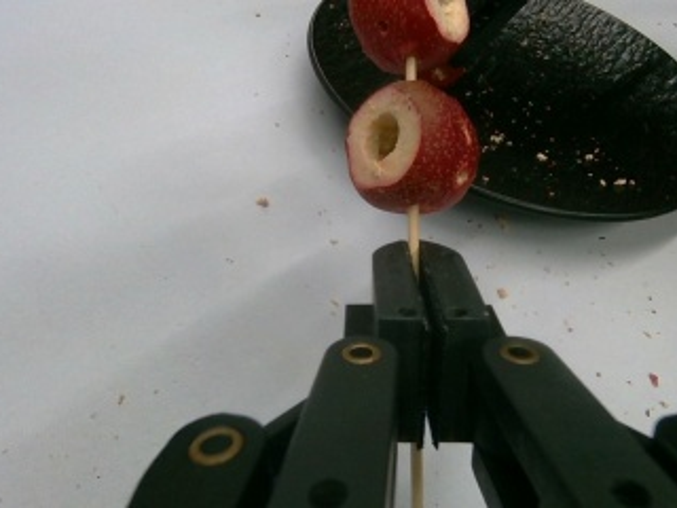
distance between the plate at (593, 117) and the point at (400, 202) (centimeters)	18.9
camera range to the plate at (593, 117) (centimeters)	22.7
farther object (the point at (400, 202) | the point at (303, 367))	point at (303, 367)
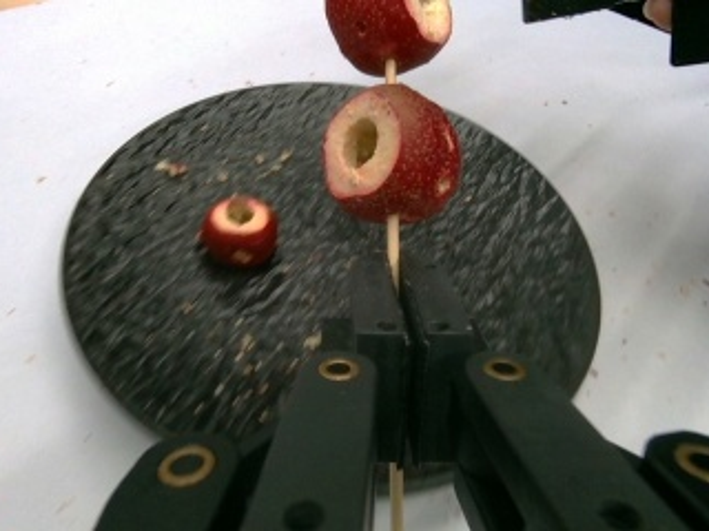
distance between the point at (517, 379) and the top fruit at (388, 32) (centimeters)	7.1
camera range to the top fruit at (388, 32) (centimeters)	9.6
farther object (the point at (517, 379) | the point at (577, 321))	point at (577, 321)
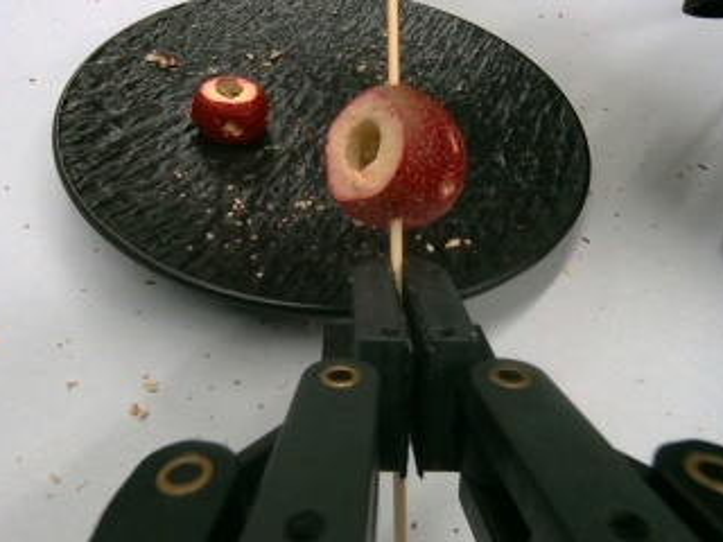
distance between the black plate at (161, 215) and the point at (502, 242) (centimeters)	11.3
camera range to the black plate at (161, 215) (centimeters)	15.8
farther object (the point at (294, 233) | the point at (640, 199))	point at (640, 199)
